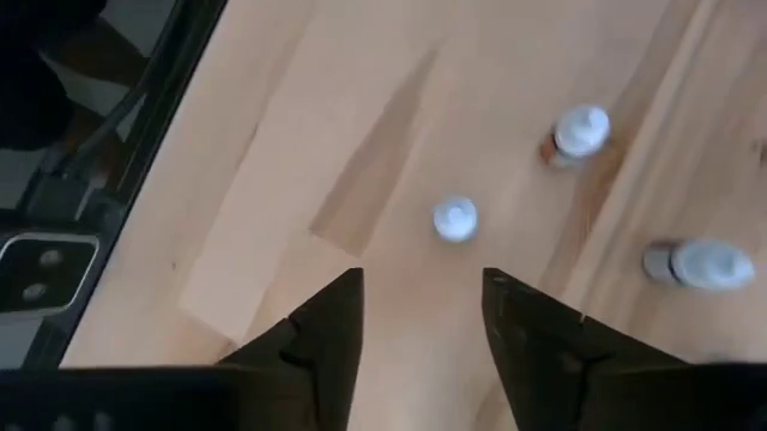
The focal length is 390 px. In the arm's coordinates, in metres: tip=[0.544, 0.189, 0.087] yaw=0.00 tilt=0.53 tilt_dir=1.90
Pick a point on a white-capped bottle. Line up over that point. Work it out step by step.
White-capped bottle: at (577, 141)
Spot straight below the gripper: (443, 277)
Gap right in the picture ≈ 0.054 m
Gap up in the picture ≈ 0.053 m
Picture right, in the arm's axes = (cos(yaw), sin(yaw)) = (cos(0.00), sin(0.00)) = (1.000, 0.000)
Picture up, in the arm's axes = (-sin(yaw), cos(yaw)) = (0.000, 1.000)
Move = gap right * picture right + gap up * picture up = 0.054 * (1.000, 0.000) + 0.053 * (0.000, 1.000) = (0.054, 0.053) m
Goal = tip + move = (0.544, 0.189) + (0.054, 0.053) = (0.598, 0.242) m
Distance to move = sqrt(0.054^2 + 0.053^2) = 0.076 m
Lined up before the move (within 0.02 m)? 0.076 >= 0.02, so no
